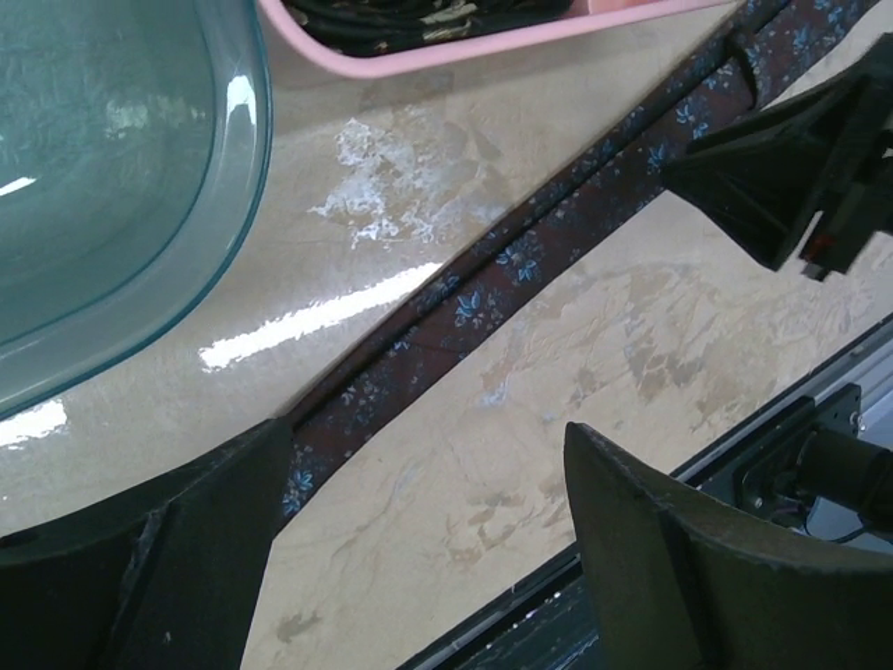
Input: Are the gripper fingertips closer than 60mm to the pink divided tray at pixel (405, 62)? Return JSON.
Output: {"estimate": false}
